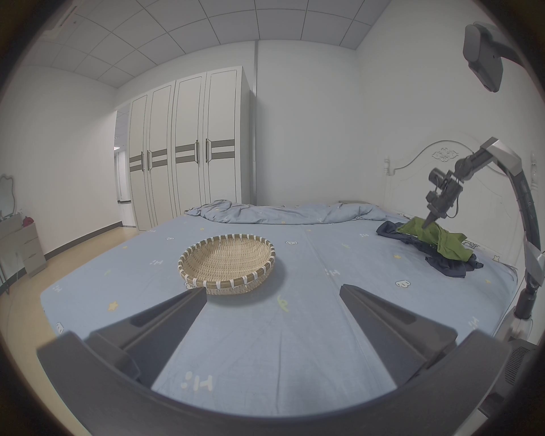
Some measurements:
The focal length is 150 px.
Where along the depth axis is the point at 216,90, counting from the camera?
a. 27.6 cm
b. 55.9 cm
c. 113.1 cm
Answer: c.
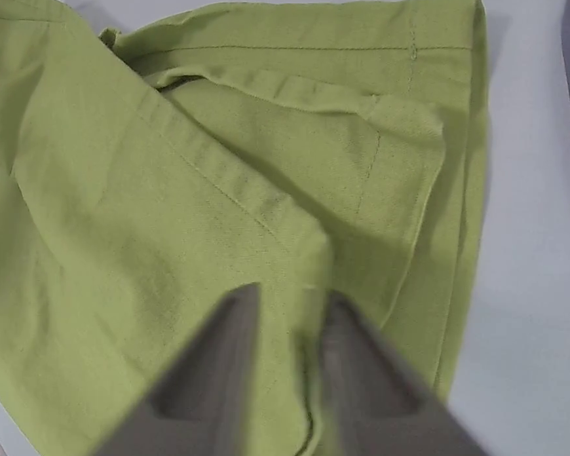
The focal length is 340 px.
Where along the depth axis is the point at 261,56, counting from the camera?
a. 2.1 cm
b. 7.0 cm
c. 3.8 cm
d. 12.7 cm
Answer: d.
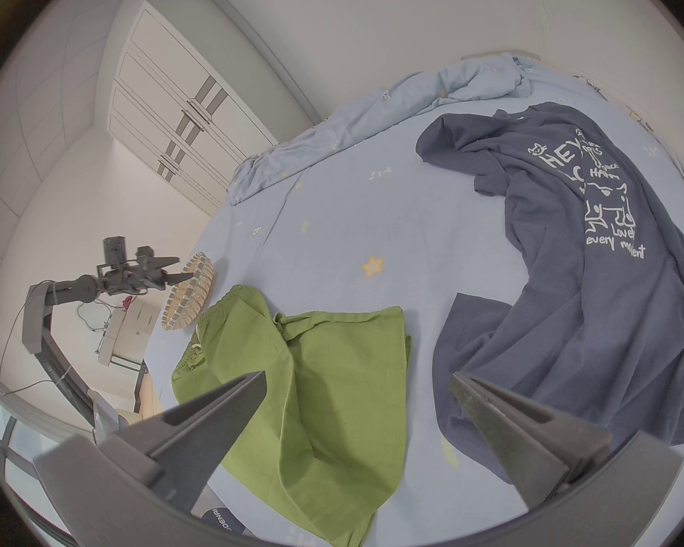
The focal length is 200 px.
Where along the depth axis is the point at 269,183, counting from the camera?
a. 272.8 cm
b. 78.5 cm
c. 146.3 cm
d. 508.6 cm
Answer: b.
